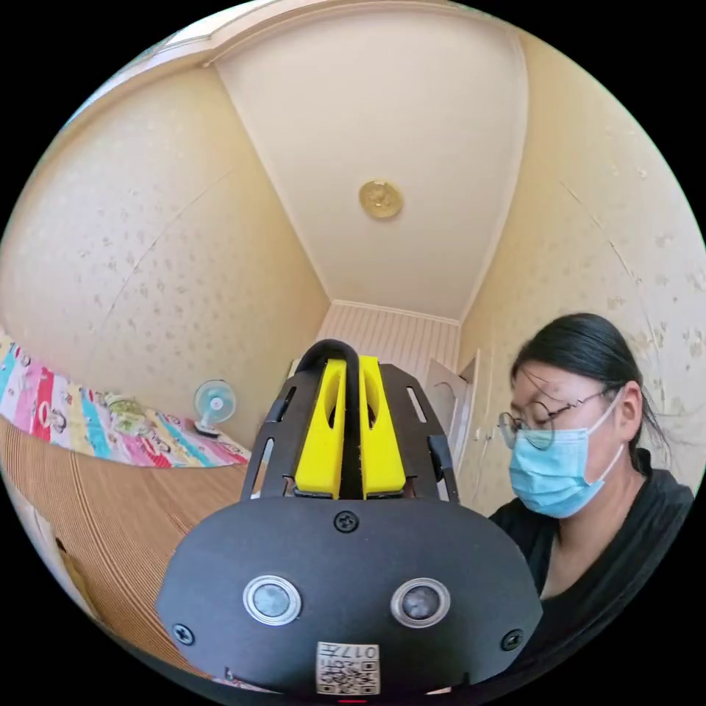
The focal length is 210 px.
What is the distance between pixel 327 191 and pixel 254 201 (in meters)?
0.768

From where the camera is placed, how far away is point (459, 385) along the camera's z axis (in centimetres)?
290.8

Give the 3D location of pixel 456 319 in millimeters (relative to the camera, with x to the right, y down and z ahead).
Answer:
(1701, -701, 3223)

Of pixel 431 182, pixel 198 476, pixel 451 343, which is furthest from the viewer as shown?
pixel 451 343

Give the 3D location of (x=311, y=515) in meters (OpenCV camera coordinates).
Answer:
(-0.012, 0.043, 0.048)

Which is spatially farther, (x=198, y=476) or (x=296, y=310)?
(x=296, y=310)

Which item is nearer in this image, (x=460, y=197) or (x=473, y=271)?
(x=460, y=197)

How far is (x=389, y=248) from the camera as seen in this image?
2.312m

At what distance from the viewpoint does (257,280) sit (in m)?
2.026

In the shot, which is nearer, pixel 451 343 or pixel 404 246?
pixel 404 246

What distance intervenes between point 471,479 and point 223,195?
312.4 cm

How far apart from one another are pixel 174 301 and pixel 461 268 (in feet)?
9.866

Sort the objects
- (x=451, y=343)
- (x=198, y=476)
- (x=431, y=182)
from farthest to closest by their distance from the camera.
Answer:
(x=451, y=343) → (x=431, y=182) → (x=198, y=476)

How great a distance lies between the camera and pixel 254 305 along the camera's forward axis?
2110mm

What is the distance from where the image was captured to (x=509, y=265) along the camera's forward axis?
4.923ft

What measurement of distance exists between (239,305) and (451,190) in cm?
236.3

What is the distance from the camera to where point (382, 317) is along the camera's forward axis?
3.543m

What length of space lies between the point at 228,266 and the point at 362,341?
7.723ft

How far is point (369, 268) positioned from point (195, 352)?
7.755 feet

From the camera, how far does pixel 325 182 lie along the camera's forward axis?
1622mm

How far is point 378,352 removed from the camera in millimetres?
3325

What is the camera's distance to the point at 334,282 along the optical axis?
324.4 cm

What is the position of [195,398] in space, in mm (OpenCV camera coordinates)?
(-1356, 321, 1435)
